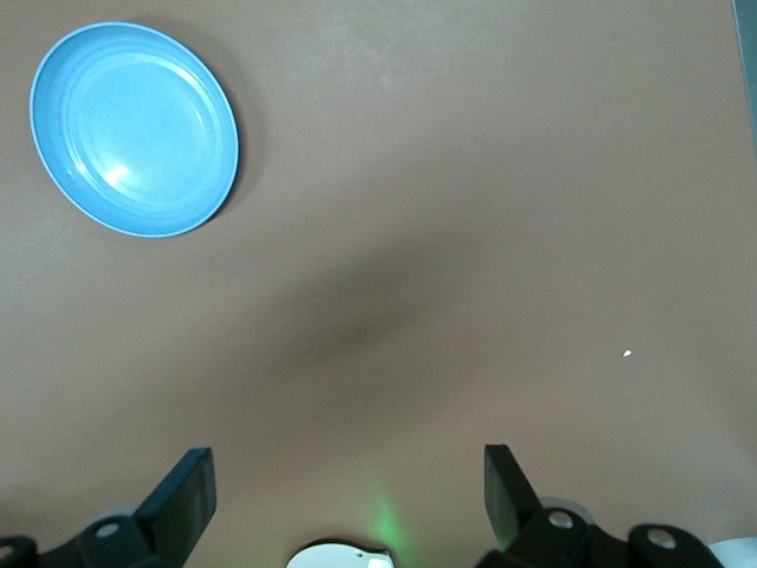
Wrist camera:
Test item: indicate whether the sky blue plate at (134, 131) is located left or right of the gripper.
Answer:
Left, I think.
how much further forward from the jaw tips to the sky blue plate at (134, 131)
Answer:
That'd be 12.4in.
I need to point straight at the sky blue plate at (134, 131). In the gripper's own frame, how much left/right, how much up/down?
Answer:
The gripper should go 9.2in to the left and 7.0in up.
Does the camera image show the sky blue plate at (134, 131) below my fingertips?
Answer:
No.
